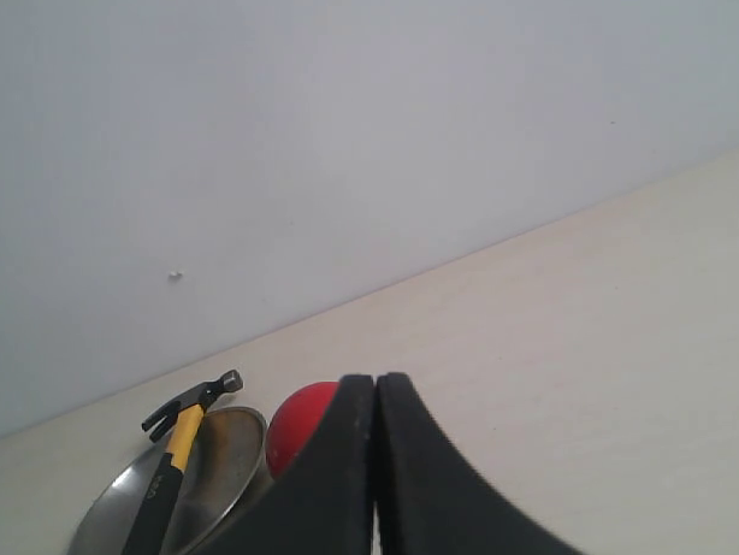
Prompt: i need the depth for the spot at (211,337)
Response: 818 mm

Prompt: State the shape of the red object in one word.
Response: round

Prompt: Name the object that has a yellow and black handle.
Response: a hammer

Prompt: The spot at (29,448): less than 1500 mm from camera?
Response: Yes

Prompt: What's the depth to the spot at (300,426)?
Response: 439 mm

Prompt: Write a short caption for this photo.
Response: Hammer resting on a metal bowl beside a red ball

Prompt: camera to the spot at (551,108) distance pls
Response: 602 mm

